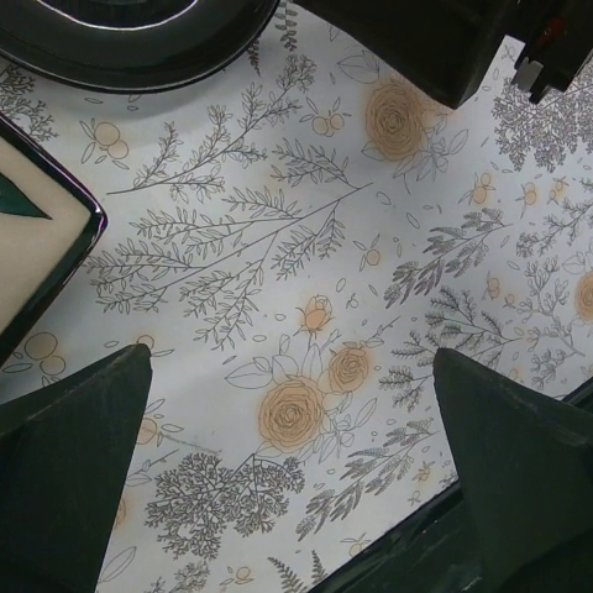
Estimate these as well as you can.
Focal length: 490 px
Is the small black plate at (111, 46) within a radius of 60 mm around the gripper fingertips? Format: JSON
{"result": false}

